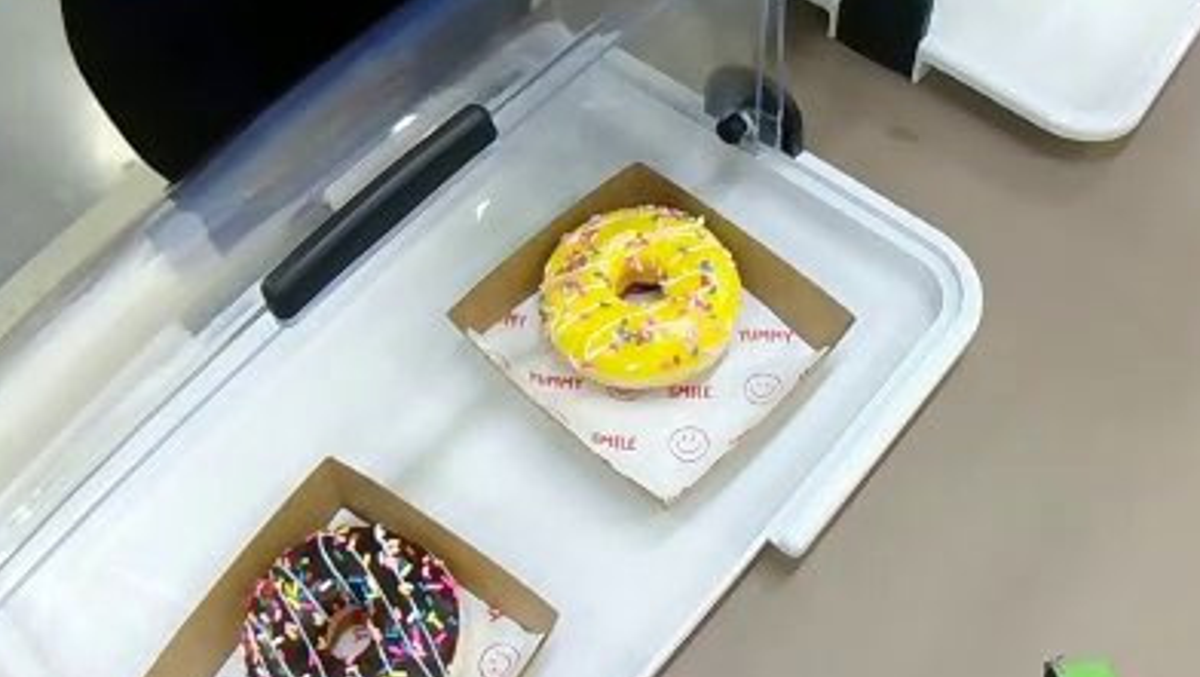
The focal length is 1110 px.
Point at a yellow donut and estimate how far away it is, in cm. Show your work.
Location: (641, 286)
Edges: (543, 297), (739, 297)
Apparent span = 739 - 543 = 196 px
Actual span ≈ 9.0 cm
Depth = focal length × actual span / apparent span = 1110 × 9.0 / 196 = 51.0 cm
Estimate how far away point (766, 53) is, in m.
0.504
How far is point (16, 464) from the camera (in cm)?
30.5
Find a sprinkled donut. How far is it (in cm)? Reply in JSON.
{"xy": [353, 614], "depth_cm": 42.1}
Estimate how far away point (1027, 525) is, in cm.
49.0
